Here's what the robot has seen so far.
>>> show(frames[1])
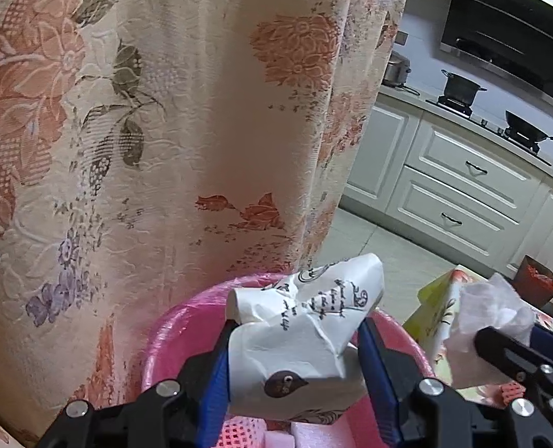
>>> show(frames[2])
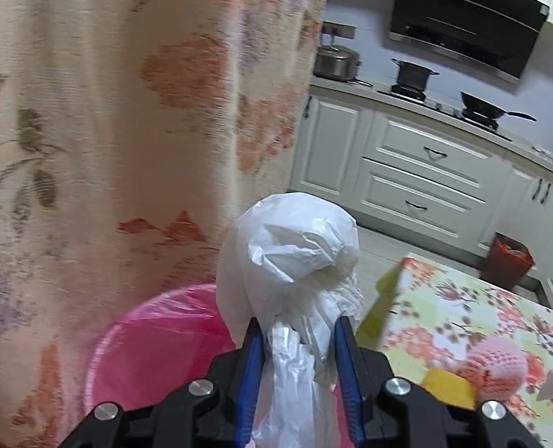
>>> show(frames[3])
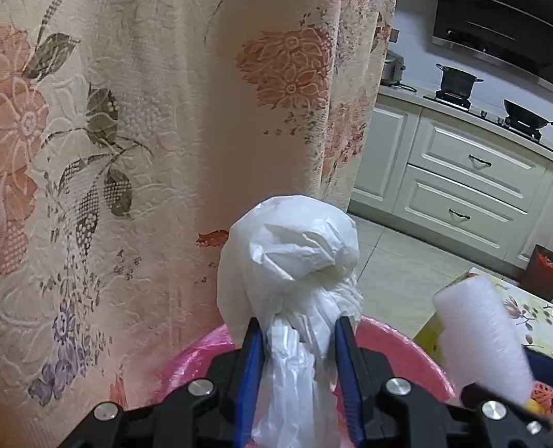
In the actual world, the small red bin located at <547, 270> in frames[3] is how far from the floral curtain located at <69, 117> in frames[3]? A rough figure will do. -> ~182 centimetres
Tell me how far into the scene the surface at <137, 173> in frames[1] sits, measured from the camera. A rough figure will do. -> ~19 centimetres
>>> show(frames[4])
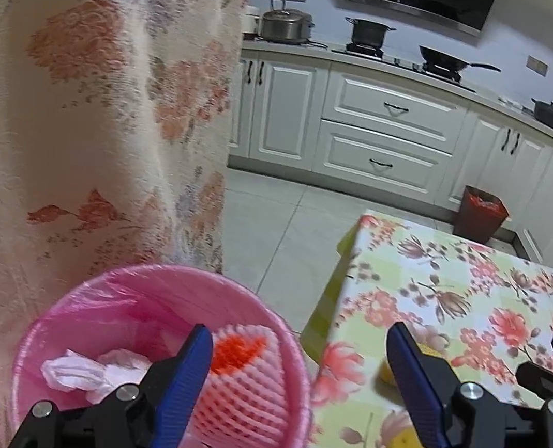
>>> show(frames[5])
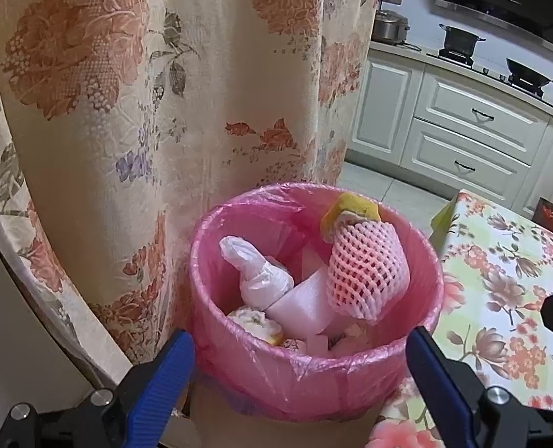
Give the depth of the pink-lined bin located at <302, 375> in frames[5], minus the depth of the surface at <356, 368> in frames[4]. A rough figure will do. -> -10 centimetres
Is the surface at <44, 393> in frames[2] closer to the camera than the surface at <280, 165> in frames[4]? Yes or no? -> yes
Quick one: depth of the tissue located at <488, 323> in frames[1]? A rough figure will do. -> ~14 centimetres
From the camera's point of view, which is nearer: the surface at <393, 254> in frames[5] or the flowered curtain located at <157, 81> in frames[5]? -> the flowered curtain located at <157, 81> in frames[5]
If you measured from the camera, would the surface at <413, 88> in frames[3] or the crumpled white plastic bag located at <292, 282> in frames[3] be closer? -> the crumpled white plastic bag located at <292, 282> in frames[3]
